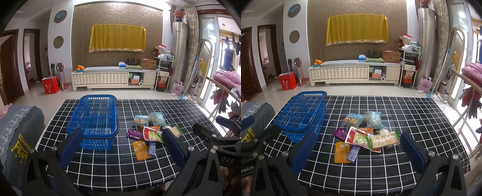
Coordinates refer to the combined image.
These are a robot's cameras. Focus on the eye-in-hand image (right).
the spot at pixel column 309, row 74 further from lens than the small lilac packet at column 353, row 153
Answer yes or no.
yes
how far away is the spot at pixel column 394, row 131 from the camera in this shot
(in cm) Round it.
approx. 39 centimetres
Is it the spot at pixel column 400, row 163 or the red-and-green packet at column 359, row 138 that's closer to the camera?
the spot at pixel column 400, row 163
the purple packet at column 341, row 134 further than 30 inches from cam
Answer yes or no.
no
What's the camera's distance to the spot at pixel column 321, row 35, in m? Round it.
approx. 1.67 metres
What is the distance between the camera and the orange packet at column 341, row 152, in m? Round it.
approx. 0.33 metres
